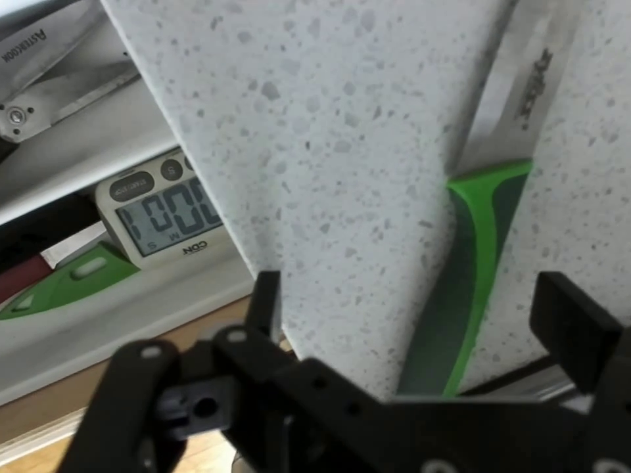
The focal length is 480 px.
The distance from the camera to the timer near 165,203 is 29.2 centimeters.
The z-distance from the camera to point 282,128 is 14.5 centimeters.
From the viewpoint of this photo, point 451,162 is 15.5 centimeters away.
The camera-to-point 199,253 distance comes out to 30.7 centimeters.
